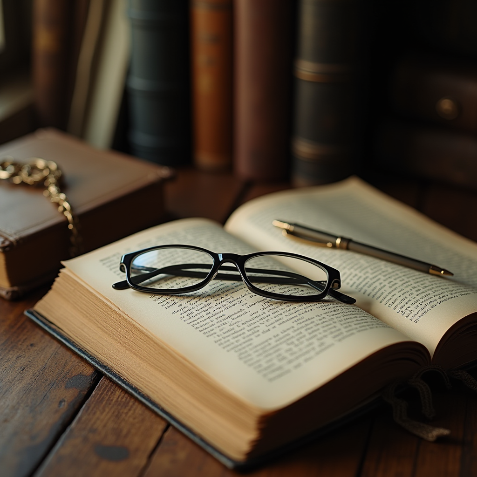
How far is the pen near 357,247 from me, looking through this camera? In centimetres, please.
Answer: The depth is 63.2 centimetres.
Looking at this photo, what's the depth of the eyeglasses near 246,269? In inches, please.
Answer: Roughly 23.1 inches.
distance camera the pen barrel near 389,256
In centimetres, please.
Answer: Estimated at 62.2 centimetres.
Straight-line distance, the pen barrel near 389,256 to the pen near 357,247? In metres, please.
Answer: Around 0.023 metres, point to point.
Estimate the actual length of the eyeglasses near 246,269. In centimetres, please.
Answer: Somewhere around 13.8 centimetres.
